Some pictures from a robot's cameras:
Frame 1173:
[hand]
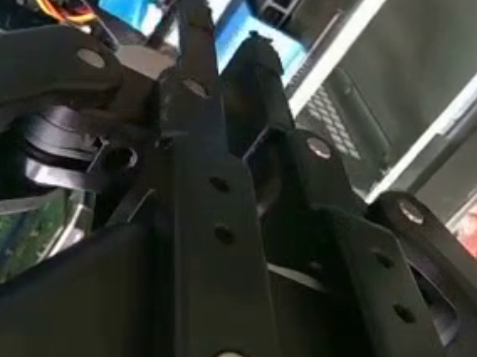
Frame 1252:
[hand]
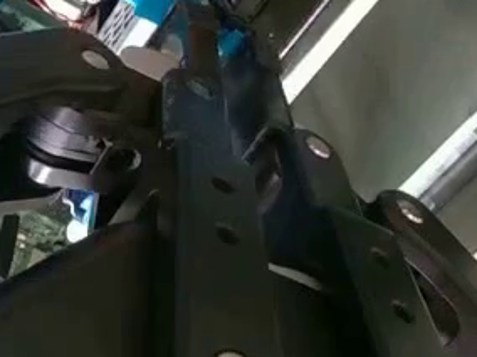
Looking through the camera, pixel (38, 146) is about 10.2 cm away.
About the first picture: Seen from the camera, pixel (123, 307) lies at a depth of 7.6 cm.
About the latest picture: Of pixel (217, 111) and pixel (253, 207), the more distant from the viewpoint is pixel (217, 111).
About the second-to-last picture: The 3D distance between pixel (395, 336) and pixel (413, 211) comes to 4.4 cm.
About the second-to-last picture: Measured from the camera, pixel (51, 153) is 10.4 cm away.
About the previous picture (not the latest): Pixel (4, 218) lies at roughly 40.5 cm from the camera.
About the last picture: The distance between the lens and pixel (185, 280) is 7.4 cm.
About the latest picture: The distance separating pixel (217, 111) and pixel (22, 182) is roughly 3.4 cm.
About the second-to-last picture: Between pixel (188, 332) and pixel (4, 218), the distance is 36.5 cm.
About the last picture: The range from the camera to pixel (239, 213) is 8.9 cm.
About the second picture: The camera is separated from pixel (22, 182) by 10.2 cm.
